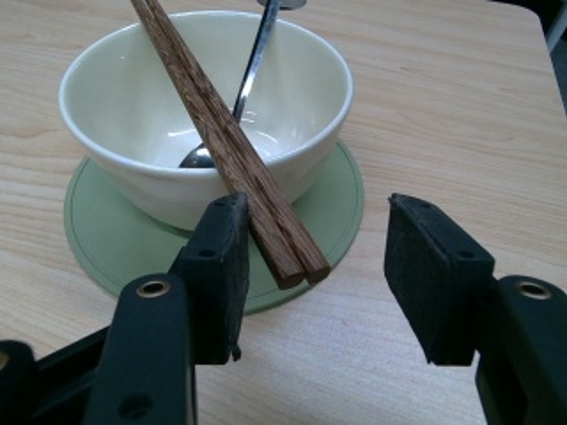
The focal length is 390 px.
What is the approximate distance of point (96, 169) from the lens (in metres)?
0.218

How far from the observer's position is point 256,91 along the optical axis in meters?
0.219

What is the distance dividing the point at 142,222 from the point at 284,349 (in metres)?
0.095

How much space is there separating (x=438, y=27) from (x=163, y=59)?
0.955 feet

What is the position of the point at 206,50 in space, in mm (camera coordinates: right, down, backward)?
(-42, -88, -209)

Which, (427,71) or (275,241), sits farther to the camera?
(427,71)

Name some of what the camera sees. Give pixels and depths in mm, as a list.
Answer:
- cream bowl (132, 107): 198 mm
- metal spoon (254, 61): 196 mm

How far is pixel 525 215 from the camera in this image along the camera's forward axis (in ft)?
0.696

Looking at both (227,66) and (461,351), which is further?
(227,66)

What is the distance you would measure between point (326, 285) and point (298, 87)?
4.12 inches

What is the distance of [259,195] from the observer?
0.103 metres

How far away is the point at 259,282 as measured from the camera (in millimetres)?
176

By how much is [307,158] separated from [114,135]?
102 mm

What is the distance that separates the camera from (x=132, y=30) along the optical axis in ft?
0.613

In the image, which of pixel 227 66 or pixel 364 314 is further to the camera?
pixel 227 66

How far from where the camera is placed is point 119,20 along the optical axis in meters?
0.343

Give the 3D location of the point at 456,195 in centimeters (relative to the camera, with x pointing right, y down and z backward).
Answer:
(9.9, -1.0, -22.0)

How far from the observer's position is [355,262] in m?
0.189
